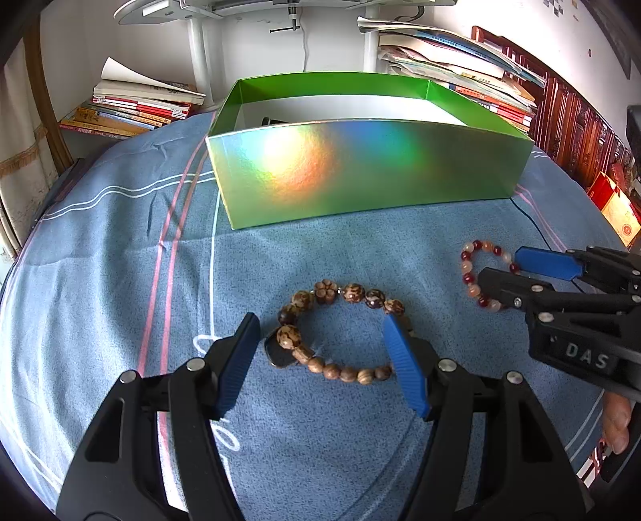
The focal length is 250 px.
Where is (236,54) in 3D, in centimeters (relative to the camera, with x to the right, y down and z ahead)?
(-18.0, -42.9, 37.6)

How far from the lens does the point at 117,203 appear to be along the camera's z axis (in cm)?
19.4

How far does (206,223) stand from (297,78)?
21.6 centimetres

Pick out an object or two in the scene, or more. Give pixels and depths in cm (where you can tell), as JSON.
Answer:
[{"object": "white lamp post", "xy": [198, 52]}, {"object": "blue striped cloth", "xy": [120, 281], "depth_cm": 13.8}, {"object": "brown wooden bead bracelet", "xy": [337, 333]}, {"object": "shiny green box", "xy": [369, 176], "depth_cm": 15.5}]

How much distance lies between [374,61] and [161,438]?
1.977ft

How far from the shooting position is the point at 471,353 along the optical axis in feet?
0.36

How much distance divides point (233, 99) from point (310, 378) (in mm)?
248

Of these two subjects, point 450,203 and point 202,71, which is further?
point 202,71

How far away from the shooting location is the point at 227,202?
0.485 feet

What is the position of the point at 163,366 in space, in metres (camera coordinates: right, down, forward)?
(-0.086, 0.061, 0.105)

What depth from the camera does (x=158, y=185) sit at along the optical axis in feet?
0.71

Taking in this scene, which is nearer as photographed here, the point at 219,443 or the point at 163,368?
the point at 219,443

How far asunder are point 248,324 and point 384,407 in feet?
0.24

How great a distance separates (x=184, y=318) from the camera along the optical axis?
0.411 ft

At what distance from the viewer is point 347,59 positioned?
0.43 m

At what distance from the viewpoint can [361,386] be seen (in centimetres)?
10.4

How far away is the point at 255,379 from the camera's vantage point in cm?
10.6

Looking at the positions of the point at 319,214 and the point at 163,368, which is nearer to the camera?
the point at 163,368
